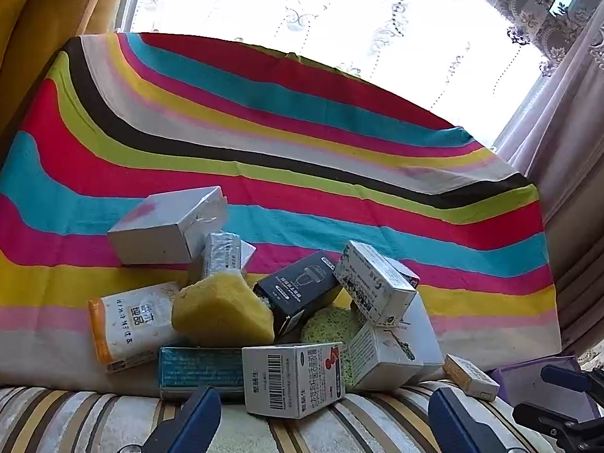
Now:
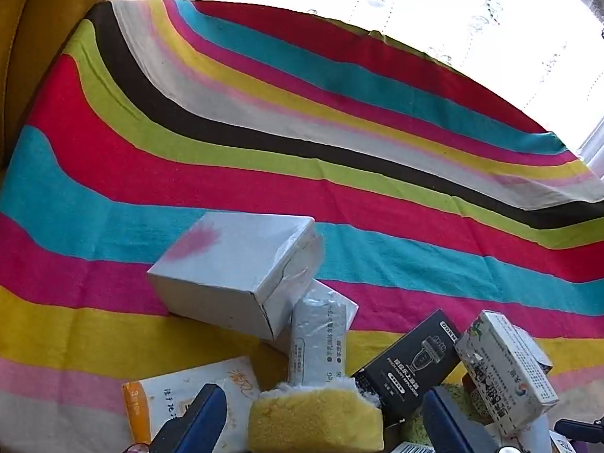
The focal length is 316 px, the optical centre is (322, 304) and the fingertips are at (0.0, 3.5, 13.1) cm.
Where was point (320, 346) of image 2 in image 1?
[220, 258]
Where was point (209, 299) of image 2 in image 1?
[149, 239]
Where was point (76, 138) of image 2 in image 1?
[54, 146]
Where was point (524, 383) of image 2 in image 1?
[380, 278]
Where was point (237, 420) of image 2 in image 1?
[165, 315]
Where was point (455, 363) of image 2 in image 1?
[337, 286]
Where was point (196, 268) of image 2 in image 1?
[141, 222]
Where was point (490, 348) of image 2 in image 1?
[355, 264]
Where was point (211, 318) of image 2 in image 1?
[151, 257]
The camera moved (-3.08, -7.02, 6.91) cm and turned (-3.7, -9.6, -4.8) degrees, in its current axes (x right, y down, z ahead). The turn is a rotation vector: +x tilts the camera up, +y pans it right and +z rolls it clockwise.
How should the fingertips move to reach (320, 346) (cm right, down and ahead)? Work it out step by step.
Same point in image 1: (220, 258)
Lens distortion: small
Without the rotation = (220, 258) rotated by (3.7, 9.6, 4.8) degrees = (280, 233)
Shift in y = 233 - 346 = -113 px
Pixels from centre = 233 - 304 = -71 px
Depth = (focal length × move down - pixels from centre × move ahead) / shift = (316 × (-7.02) - (-71) × 6.91) / (-113) = (-2218.32 - (-490.61)) / (-113) = -1727.71 / (-113) = 15.3 cm
Right of the camera = (x - centre x) × depth / focal length = (320 - 322) × 15.3 / 316 = -0.1 cm
Down from the camera = (y - centre y) × depth / focal length = (346 - 304) × 15.3 / 316 = 2.0 cm
Offset = (right, down, depth) - fingertips = (-0.1, 2.0, 15.3) - (0.0, 3.5, 13.1) = (-0.1, -1.5, 2.2) cm
Would closing now pinch that exact spot? no
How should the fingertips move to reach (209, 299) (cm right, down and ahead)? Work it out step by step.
Same point in image 1: (149, 239)
Lens distortion: too large to triangulate
Depth by eye ≈ 15.9 cm
Right of the camera ≈ -6.0 cm
Down from the camera ≈ -0.2 cm
Offset = (right, down, depth) - fingertips = (-6.0, -0.2, 15.9) - (0.0, 3.5, 13.1) = (-6.0, -3.7, 2.8) cm
Would closing now pinch that exact spot? no
